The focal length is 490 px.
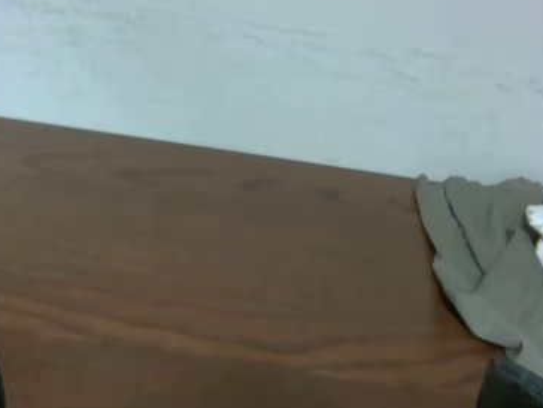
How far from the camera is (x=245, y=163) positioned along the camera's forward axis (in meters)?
0.587

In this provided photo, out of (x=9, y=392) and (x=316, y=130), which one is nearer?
(x=9, y=392)

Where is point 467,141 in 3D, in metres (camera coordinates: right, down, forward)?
(0.233, -0.074, 0.597)

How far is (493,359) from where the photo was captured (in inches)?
14.40

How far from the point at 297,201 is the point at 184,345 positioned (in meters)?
0.246

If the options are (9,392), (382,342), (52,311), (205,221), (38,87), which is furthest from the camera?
(38,87)

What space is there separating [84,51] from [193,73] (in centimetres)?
12.7

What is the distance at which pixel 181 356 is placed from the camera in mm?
313

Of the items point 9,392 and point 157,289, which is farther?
point 157,289

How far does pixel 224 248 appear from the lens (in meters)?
0.427

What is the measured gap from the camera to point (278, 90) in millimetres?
563

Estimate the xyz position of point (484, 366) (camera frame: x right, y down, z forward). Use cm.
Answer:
(15.4, 11.8, 35.8)

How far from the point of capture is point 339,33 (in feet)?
1.751

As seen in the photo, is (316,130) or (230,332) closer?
(230,332)

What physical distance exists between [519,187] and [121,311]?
0.496 metres

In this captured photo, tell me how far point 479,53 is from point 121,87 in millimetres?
404

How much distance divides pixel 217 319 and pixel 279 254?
104 mm

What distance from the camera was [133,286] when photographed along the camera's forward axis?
1.195 feet

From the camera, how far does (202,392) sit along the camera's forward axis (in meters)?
0.293

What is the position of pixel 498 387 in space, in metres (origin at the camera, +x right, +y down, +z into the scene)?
(0.041, 0.033, 0.089)

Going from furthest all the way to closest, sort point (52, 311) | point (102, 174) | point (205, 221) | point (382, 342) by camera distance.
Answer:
1. point (102, 174)
2. point (205, 221)
3. point (382, 342)
4. point (52, 311)

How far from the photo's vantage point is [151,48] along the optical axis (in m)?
0.541

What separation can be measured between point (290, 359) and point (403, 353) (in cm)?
8.7
